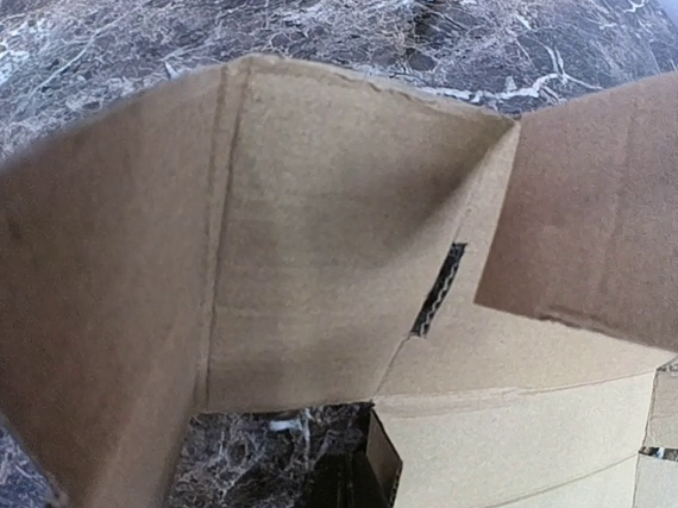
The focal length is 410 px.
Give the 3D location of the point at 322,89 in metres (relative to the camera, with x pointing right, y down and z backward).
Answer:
(-0.003, -0.029, -0.068)

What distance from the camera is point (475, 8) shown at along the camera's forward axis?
0.222 meters

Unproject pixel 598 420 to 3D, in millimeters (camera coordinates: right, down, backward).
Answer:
(123, 78, -155)

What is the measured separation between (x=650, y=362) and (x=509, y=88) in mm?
167

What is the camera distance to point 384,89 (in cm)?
6.9

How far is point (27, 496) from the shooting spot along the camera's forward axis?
0.101 meters

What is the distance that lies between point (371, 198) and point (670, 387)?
204 millimetres

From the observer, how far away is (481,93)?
0.199 meters

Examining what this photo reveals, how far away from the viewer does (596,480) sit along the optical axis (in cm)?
15.2

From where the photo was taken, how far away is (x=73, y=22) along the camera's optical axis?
151 millimetres

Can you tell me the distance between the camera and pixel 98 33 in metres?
0.153

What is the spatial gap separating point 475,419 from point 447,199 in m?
0.104

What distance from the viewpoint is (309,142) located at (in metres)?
0.073

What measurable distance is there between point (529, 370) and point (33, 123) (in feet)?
0.758

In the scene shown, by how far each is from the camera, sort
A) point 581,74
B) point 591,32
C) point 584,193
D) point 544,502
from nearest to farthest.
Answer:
point 584,193 < point 544,502 < point 581,74 < point 591,32

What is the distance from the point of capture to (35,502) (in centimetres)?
10.1

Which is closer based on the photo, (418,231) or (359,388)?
(418,231)

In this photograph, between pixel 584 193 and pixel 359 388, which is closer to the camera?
pixel 584 193

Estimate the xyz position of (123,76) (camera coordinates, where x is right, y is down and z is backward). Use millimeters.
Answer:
(-95, -78, -151)

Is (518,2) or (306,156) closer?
(306,156)

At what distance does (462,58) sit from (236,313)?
0.188 metres

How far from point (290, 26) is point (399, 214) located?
0.143 metres

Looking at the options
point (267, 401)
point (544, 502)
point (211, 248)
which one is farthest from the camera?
point (544, 502)
